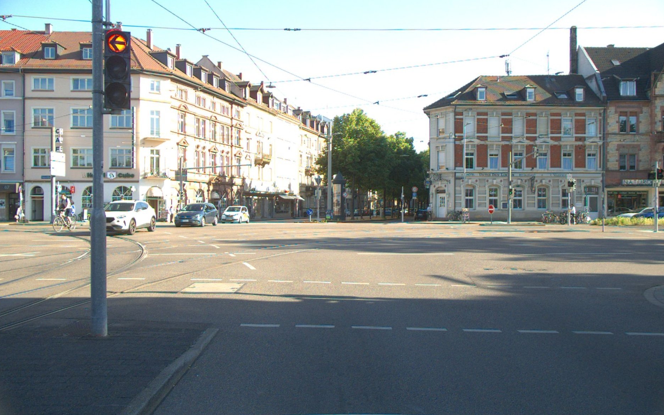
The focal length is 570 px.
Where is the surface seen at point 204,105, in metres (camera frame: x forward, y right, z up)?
(66.69, -14.90, 11.33)

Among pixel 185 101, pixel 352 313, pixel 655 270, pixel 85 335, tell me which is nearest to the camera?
pixel 85 335

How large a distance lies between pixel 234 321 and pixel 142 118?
177 ft

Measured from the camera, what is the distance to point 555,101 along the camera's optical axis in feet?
190

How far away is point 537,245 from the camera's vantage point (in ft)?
66.2

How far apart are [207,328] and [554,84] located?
201 feet

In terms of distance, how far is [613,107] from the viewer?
190 feet

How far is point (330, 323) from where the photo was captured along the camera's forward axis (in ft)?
23.6

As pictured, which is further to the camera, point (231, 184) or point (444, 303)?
point (231, 184)

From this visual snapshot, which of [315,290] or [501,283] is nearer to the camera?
[315,290]

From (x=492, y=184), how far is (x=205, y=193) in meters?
32.3

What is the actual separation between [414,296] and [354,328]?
103 inches

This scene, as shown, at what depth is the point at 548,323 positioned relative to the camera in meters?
7.47

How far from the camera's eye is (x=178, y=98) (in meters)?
60.3

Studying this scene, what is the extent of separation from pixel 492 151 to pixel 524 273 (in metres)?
47.3

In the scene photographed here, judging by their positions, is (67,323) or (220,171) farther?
(220,171)

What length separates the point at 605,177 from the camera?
57.9 m

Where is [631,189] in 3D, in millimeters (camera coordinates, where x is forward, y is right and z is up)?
(58032, 30510, 1701)

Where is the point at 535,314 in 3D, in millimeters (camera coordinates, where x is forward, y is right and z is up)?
(8024, 2857, -1431)

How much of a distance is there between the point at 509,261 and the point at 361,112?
56600mm

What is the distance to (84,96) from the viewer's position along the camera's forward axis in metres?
57.1

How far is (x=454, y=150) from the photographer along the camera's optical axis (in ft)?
190

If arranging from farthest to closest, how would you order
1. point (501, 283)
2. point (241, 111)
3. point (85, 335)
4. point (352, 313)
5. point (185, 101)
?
point (241, 111)
point (185, 101)
point (501, 283)
point (352, 313)
point (85, 335)
